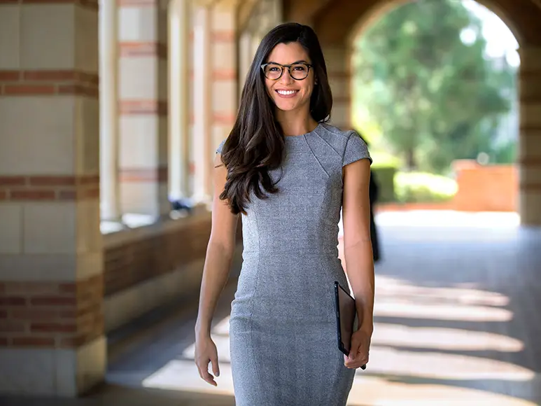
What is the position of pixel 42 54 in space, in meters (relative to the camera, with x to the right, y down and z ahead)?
(-1.21, -0.79, 5.70)

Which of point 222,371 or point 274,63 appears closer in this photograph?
point 274,63

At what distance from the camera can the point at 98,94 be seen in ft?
19.9

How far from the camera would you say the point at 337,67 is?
66.5 ft

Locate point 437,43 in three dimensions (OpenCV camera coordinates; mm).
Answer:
(5442, -5180, 34901)

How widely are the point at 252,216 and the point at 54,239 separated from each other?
3321mm

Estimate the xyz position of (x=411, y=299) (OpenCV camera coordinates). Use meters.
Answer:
(1.32, 0.90, 10.04)

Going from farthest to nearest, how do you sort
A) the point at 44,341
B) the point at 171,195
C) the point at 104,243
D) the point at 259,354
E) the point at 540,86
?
the point at 540,86
the point at 171,195
the point at 104,243
the point at 44,341
the point at 259,354

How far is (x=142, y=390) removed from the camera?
5891 mm

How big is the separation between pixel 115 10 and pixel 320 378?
6628 millimetres

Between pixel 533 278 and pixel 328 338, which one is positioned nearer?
pixel 328 338

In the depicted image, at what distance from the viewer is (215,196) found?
2.67 m

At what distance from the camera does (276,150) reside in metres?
2.58

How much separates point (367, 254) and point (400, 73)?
3358cm

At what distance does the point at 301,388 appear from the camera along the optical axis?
255 cm

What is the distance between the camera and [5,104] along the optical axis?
5.75 meters

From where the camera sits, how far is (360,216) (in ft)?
8.69

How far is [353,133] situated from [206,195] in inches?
370

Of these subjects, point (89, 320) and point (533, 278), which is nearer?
point (89, 320)

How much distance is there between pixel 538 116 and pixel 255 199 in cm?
1728

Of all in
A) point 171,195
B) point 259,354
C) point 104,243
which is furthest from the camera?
point 171,195

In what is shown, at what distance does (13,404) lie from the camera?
5.48 meters

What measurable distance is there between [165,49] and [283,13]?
8.06 meters
